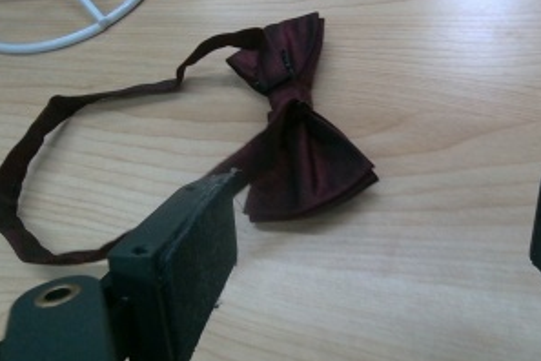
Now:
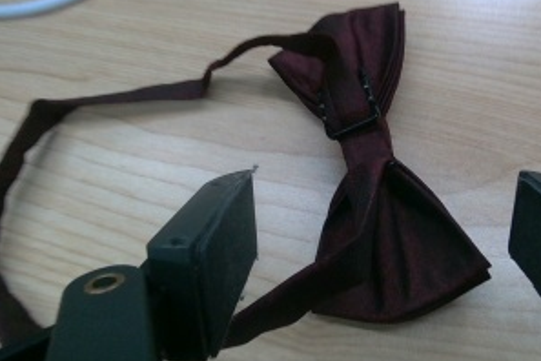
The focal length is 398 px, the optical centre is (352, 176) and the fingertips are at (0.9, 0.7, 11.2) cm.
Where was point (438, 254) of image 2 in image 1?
[338, 164]
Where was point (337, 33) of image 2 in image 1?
[274, 36]
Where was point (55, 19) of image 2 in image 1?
[72, 50]
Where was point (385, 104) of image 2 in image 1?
[305, 74]
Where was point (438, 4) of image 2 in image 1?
[354, 17]
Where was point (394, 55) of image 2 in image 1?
[313, 45]
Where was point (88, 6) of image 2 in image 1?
[97, 40]
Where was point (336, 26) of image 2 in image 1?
[273, 32]
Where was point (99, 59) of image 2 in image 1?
[103, 73]
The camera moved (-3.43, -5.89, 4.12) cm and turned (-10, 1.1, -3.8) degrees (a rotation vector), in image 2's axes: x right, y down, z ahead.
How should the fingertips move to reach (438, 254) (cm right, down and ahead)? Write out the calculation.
In image 1: (338, 164)
Lens distortion: small
Without the rotation = (338, 164) rotated by (10, -1.1, 3.8) degrees = (333, 92)
Disparity in y = 92 − 254 = -162 px
Pixels from centre = 92 − 176 = -84 px
Depth = (focal length × move down − pixels from centre × move ahead) ÷ disparity = (398 × (-5.89) − (-84) × 4.12) ÷ (-162) = (-2344.22 − (-346.08)) ÷ (-162) = -1998.14 ÷ (-162) = 12.3 cm
Right of the camera = (x − centre x) × depth ÷ focal length = (438 − 352) × 12.3 ÷ 398 = 2.7 cm
Down from the camera = (y − centre y) × depth ÷ focal length = (254 − 176) × 12.3 ÷ 398 = 2.4 cm
From the fingertips = (right, down, depth) − fingertips = (2.7, 2.4, 12.3) − (0.9, 0.7, 11.2) = (1.8, 1.7, 1.1) cm
Would closing now pinch that exact spot? no
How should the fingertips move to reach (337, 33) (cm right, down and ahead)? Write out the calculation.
In image 1: (274, 36)
Lens distortion: small
Without the rotation = (274, 36) rotated by (10, -1.1, 3.8) degrees = (272, -55)
Disparity in y = -55 − 33 = -88 px
Pixels from centre = -55 − 176 = -231 px
Depth = (focal length × move down − pixels from centre × move ahead) ÷ disparity = (398 × (-5.89) − (-231) × 4.12) ÷ (-88) = (-2344.22 − (-951.72)) ÷ (-88) = -1392.5 ÷ (-88) = 15.8 cm
Right of the camera = (x − centre x) × depth ÷ focal length = (337 − 352) × 15.8 ÷ 398 = -0.6 cm
Down from the camera = (y − centre y) × depth ÷ focal length = (33 − 176) × 15.8 ÷ 398 = -5.7 cm
From the fingertips = (right, down, depth) − fingertips = (-0.6, -5.7, 15.8) − (0.9, 0.7, 11.2) = (-1.5, -6.4, 4.6) cm
Would closing now pinch that exact spot? no
